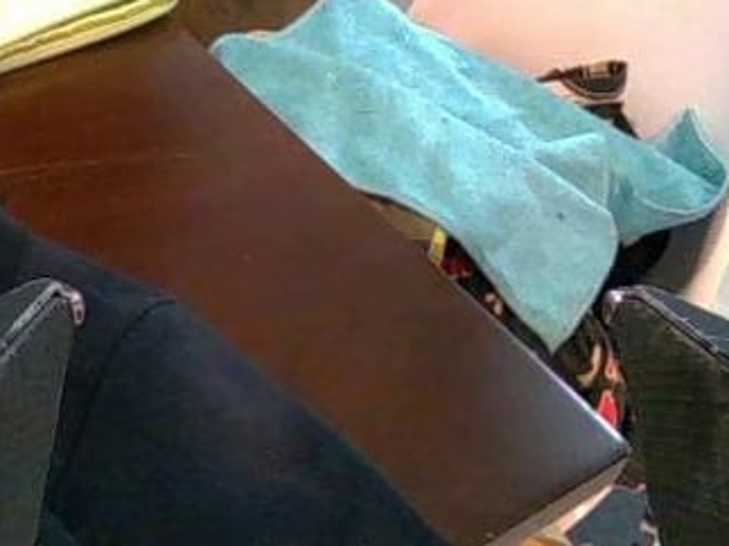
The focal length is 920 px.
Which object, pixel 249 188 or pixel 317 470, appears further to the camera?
pixel 249 188

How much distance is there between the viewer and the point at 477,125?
586mm

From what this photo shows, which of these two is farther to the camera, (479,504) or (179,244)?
(179,244)

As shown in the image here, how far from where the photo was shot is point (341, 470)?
0.258 m

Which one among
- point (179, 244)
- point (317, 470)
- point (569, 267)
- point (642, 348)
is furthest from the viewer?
point (569, 267)

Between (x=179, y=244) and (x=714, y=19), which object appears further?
(x=714, y=19)

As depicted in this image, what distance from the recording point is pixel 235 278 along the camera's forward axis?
0.340 metres

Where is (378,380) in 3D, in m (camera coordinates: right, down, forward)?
(0.004, 0.036, 0.315)

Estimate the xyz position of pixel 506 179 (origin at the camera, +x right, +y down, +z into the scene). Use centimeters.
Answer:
(7.9, -5.3, 53.0)

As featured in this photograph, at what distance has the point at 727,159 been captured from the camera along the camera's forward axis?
1.921 feet

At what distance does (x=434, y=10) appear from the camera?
2.469ft

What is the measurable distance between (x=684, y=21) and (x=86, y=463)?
52.6 cm

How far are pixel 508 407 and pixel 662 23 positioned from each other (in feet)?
1.334

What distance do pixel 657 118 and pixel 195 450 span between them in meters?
0.488

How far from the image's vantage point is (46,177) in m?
0.362

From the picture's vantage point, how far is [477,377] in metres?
0.327

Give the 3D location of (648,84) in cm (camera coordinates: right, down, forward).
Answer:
(19.1, -12.8, 63.9)

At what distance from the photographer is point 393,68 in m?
0.594

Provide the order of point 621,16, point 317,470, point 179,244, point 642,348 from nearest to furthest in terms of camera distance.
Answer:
point 642,348 < point 317,470 < point 179,244 < point 621,16

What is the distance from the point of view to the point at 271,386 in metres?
0.265

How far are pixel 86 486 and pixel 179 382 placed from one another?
0.035 metres

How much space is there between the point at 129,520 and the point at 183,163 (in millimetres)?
193

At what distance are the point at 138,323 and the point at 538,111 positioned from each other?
0.426m
